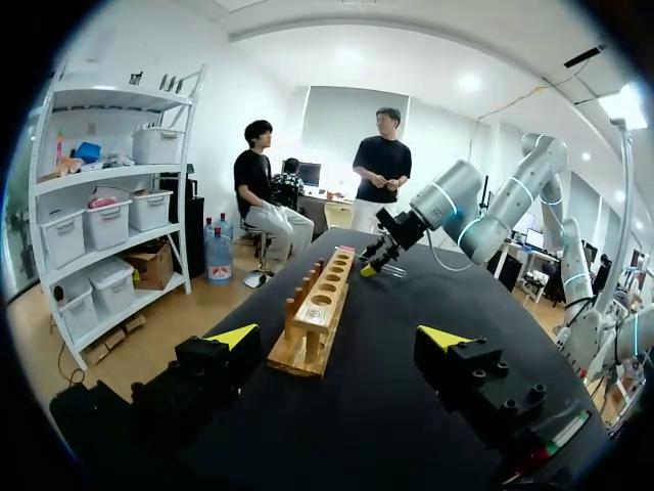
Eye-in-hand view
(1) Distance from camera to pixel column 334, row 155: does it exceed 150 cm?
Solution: yes
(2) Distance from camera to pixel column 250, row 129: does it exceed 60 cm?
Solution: yes
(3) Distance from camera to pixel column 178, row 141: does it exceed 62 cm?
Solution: yes
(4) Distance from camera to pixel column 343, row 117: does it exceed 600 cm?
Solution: no
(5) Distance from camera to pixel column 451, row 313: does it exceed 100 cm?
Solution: no
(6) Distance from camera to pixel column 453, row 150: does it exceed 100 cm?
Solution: yes
